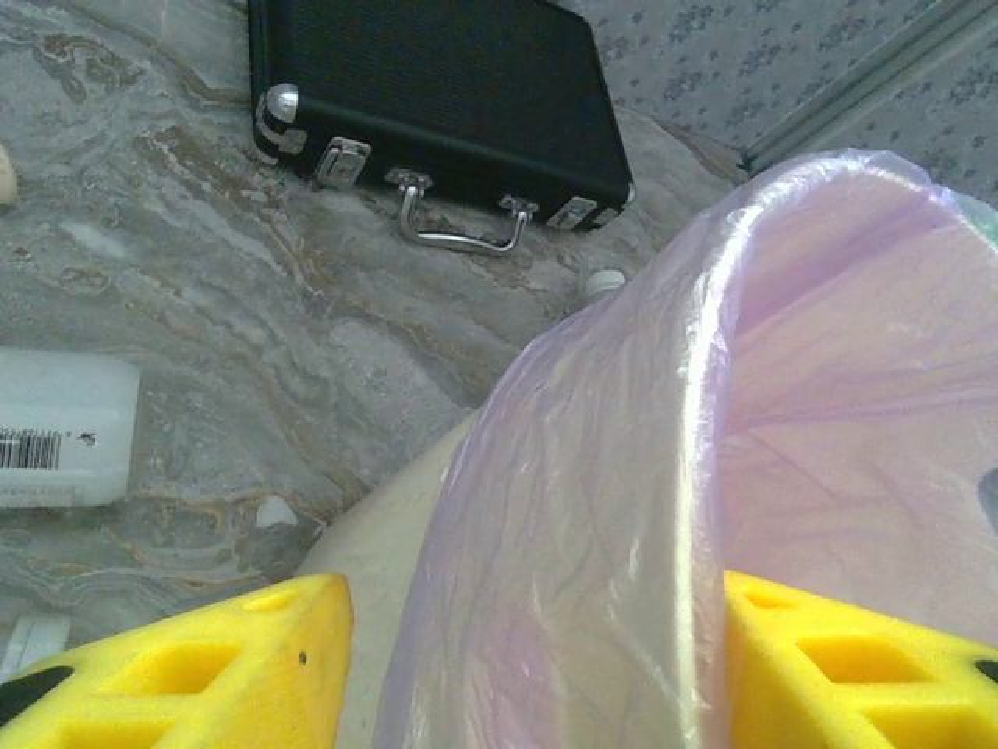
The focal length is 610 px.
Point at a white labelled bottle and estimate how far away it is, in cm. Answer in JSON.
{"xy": [63, 429], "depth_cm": 24.0}
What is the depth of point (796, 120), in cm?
77.5
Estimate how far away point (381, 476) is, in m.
0.375
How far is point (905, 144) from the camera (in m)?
0.697
